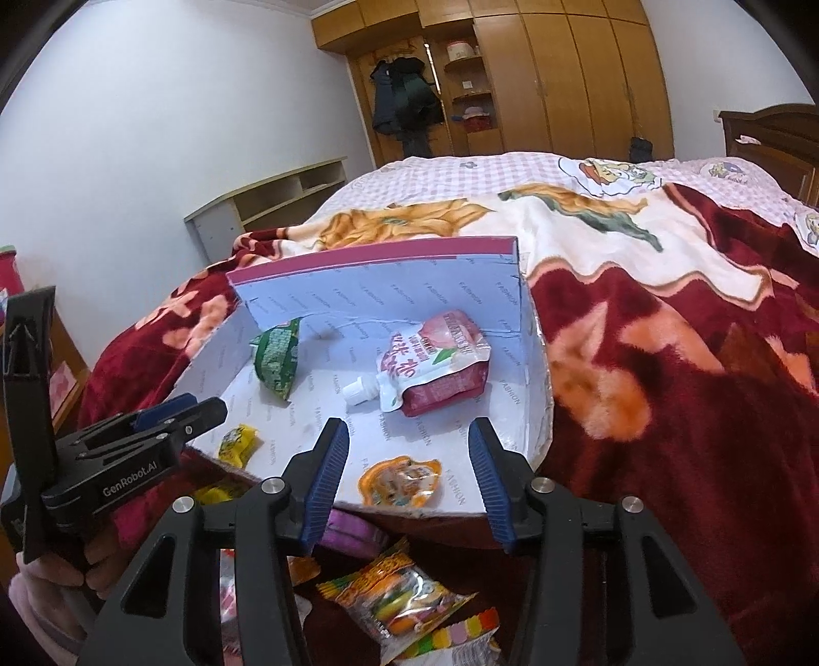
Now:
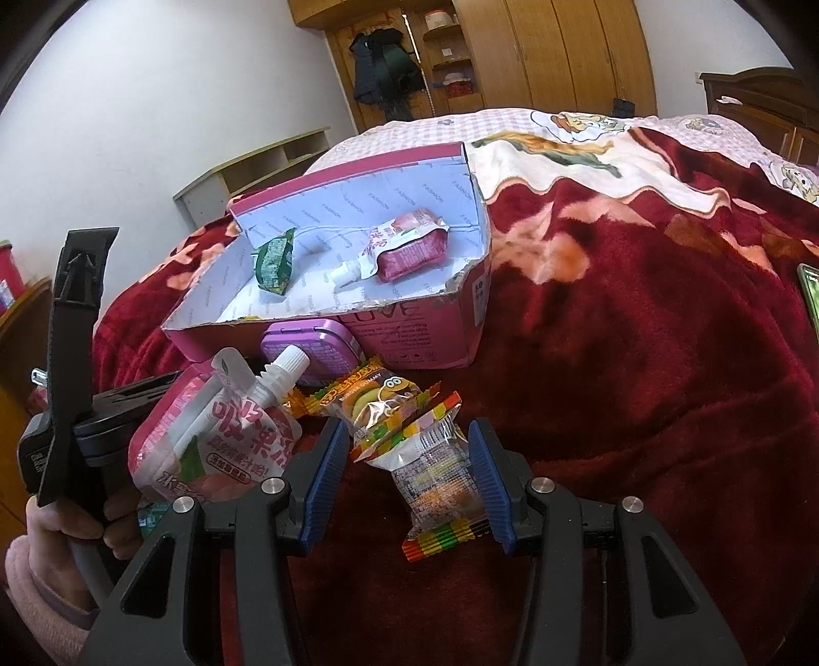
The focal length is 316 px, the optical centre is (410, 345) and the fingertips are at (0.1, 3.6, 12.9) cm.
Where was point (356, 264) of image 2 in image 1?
[374, 382]
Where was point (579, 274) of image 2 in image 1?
[638, 431]
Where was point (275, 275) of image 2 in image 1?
[278, 376]
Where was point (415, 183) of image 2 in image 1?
[450, 279]
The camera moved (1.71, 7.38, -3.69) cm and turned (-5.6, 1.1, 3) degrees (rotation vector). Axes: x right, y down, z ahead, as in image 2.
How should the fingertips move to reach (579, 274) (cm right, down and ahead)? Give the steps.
In image 1: (638, 431)
Lens distortion: too large to triangulate
Estimated depth ~ 18.1 cm
Right of the camera ~ 11.0 cm
Down from the camera ~ -4.6 cm
From the fingertips = (right, down, depth) - fingertips = (11.0, -4.6, 18.1) - (0.1, 3.6, 12.9) = (10.9, -8.2, 5.2) cm
Between the fingers? no
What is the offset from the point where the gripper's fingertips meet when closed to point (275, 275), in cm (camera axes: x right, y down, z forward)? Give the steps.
In image 1: (278, 376)
Lens distortion: too large to triangulate
Estimated depth ~ 27.3 cm
Right of the camera ~ -12.7 cm
Down from the camera ~ -6.6 cm
From the fingertips = (right, down, depth) - fingertips = (-12.7, -6.6, 27.3) - (0.1, 3.6, 12.9) = (-12.8, -10.2, 14.4) cm
Between the fingers? no
